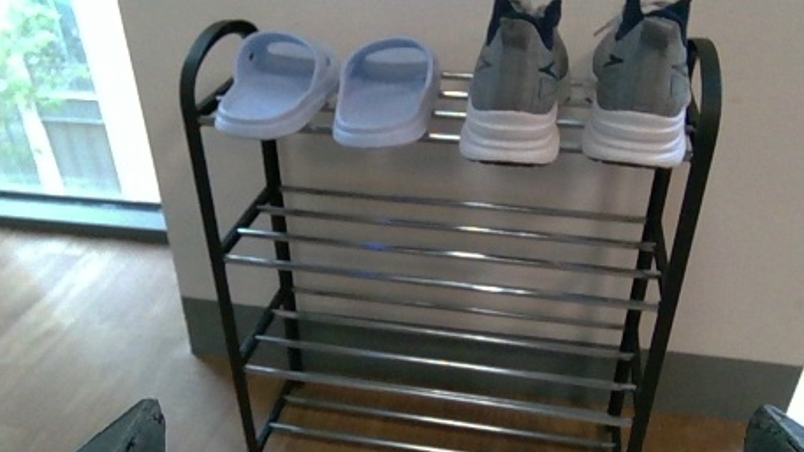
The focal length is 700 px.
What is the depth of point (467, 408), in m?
0.991
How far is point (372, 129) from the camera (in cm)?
63.3
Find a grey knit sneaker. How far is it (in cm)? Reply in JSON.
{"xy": [521, 81], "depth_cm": 57.4}
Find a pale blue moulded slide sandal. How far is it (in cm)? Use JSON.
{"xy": [285, 74], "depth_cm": 71.1}
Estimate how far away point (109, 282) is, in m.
1.413
